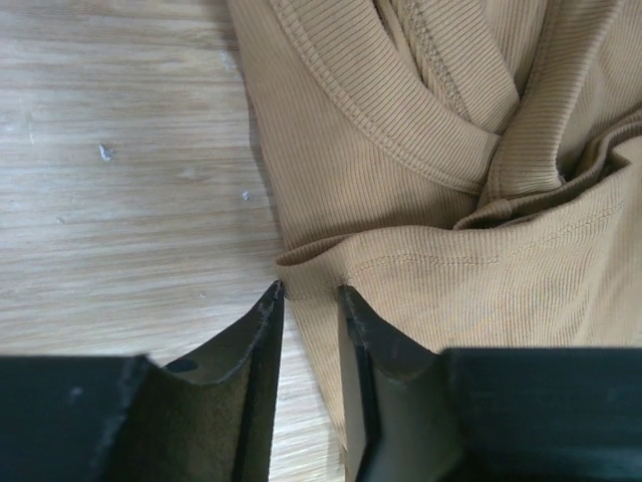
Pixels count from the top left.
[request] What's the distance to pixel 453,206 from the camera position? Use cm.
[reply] 15.7 centimeters
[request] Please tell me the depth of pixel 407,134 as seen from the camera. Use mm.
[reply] 134 millimeters
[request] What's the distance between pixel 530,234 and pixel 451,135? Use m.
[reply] 0.045 meters
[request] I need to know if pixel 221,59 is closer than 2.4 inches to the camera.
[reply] nope
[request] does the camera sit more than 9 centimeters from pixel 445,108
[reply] yep
